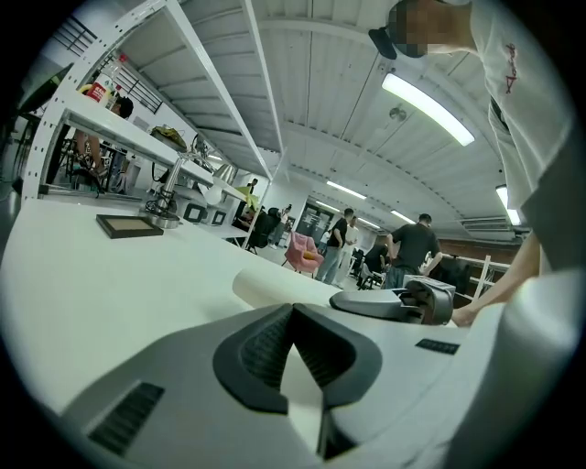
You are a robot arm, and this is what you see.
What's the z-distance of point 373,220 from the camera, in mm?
3901 mm
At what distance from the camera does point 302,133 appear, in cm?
227.7 cm
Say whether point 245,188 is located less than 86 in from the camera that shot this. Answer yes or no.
yes
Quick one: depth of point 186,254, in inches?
10.9 in
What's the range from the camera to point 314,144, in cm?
270.5 cm
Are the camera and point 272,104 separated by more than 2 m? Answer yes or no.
no
